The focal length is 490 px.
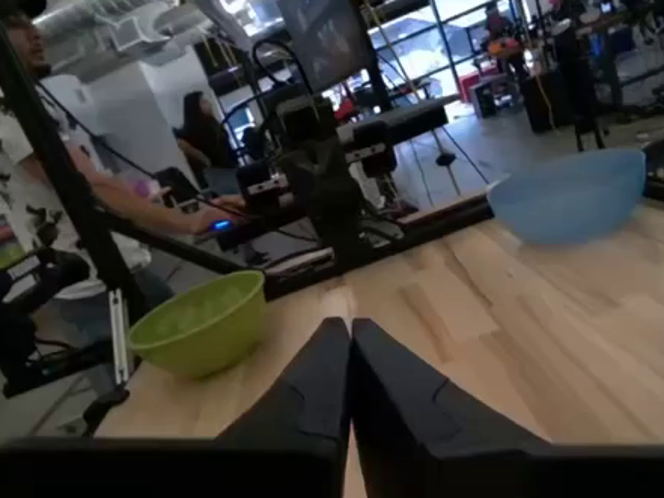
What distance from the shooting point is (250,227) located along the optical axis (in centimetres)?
66.8

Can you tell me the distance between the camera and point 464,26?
463.1 cm

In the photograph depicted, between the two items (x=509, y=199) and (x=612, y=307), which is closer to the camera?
(x=612, y=307)

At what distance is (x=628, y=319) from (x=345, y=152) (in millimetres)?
339

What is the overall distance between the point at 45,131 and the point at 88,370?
40.7 centimetres

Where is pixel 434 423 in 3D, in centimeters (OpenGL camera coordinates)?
(1.3, -2.2, -6.3)

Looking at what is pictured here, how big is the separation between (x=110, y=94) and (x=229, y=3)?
124.2cm

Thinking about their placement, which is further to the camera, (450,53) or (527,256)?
(450,53)

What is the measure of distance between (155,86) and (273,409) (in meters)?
4.609

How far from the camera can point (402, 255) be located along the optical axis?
750mm

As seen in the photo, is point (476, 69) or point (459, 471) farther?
point (476, 69)

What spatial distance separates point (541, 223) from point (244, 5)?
3988mm

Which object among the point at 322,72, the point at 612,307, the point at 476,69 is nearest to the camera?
the point at 612,307

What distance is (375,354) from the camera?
87mm

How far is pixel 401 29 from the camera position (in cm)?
466.2

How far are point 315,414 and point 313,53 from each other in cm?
143.0

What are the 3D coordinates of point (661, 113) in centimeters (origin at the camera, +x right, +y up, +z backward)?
(238.3, 98.2, -369.6)

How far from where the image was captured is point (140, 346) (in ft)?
1.761

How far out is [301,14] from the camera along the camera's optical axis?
1.359 metres

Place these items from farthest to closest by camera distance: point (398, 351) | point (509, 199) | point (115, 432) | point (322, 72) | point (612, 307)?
point (322, 72), point (509, 199), point (115, 432), point (612, 307), point (398, 351)

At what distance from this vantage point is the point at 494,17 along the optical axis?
4.576 m

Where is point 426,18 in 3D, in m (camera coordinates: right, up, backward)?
(0.878, 2.150, -4.648)

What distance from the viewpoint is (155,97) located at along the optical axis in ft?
13.637
